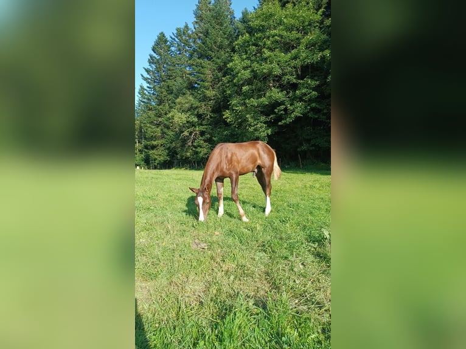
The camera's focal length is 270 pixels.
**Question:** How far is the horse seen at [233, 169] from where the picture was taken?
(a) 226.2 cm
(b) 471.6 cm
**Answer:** (b) 471.6 cm

